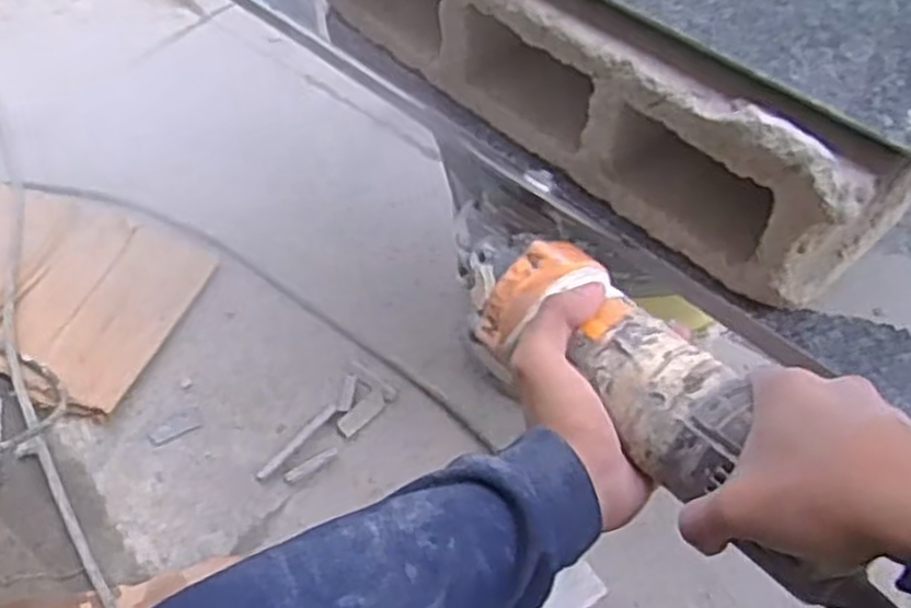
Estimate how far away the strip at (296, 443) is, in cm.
80.4
